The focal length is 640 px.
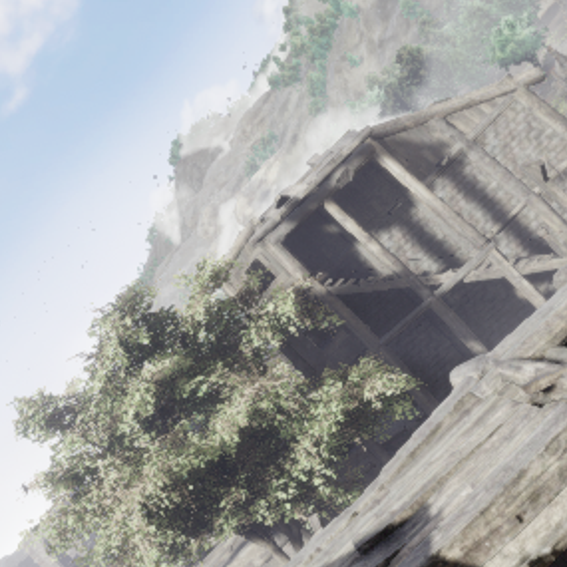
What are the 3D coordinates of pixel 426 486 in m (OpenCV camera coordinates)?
(1.59, 2.39, 7.68)

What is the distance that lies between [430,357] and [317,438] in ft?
32.6

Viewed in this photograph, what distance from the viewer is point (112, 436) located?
16.8m

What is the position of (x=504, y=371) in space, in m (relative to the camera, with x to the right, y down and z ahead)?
(2.62, 1.13, 8.52)

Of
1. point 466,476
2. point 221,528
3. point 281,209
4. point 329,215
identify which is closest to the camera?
point 466,476

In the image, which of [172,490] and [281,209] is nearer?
[172,490]

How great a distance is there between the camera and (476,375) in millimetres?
9608

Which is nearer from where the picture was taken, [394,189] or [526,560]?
[526,560]

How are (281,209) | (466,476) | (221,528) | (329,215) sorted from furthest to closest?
(329,215) > (281,209) > (221,528) > (466,476)

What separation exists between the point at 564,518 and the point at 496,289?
62.2 feet

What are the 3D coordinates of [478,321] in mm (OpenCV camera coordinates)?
(6659, 1505, 24630)

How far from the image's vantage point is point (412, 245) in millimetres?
24666

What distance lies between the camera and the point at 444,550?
6301 millimetres

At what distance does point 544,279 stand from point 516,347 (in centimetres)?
1694

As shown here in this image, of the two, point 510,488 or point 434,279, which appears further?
point 434,279

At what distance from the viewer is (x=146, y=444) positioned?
1598 centimetres

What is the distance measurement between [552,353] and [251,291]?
471 inches

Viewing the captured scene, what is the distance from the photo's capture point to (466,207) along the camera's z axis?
2477cm

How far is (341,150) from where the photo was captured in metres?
22.2

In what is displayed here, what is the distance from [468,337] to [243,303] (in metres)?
7.48

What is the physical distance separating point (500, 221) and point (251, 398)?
13.5m

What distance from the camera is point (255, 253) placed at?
73.7ft

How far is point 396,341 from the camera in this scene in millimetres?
24569
